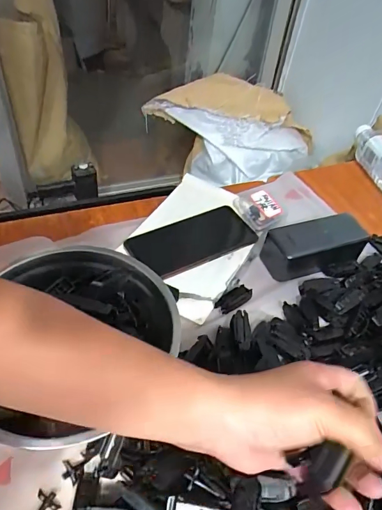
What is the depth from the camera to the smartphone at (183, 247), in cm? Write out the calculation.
Opposite edges: (138, 260), (246, 223)
Real size parallel to the image plane ~ 15.2 cm
Size in pixels = sqrt((246 - 138)**2 + (260 - 223)**2) = 114 px
Focal length ~ 400 px
Distance from the camera = focal length * real size / size in pixels = 400 * 15.2 / 114 = 53.3 cm
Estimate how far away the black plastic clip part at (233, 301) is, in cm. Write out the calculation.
Opposite edges: (219, 308), (251, 288)
Real size parallel to the image plane ~ 4.5 cm
Size in pixels = sqrt((251 - 219)**2 + (308 - 288)**2) = 38 px
Distance from the camera = focal length * real size / size in pixels = 400 * 4.5 / 38 = 47.4 cm
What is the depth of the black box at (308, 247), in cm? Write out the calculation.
Opposite edges: (260, 259), (367, 233)
Real size parallel to the image plane ~ 14.2 cm
Size in pixels = sqrt((367 - 260)**2 + (259 - 233)**2) = 110 px
Distance from the camera = focal length * real size / size in pixels = 400 * 14.2 / 110 = 51.6 cm
